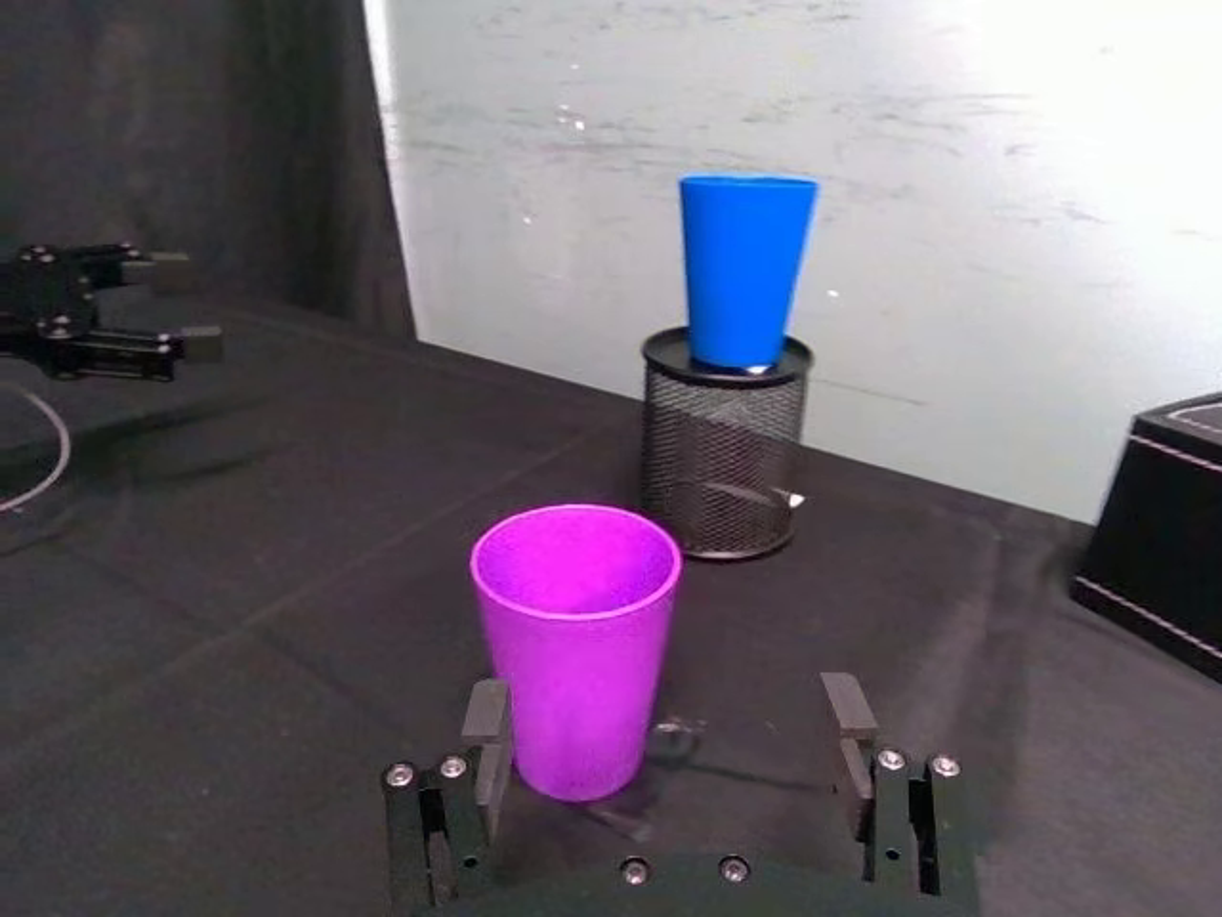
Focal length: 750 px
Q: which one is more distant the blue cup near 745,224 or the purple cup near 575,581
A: blue cup
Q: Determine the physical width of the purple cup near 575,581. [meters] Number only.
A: 0.05
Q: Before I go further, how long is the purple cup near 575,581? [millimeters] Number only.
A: 95
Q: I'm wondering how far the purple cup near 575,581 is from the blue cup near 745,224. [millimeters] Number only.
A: 169
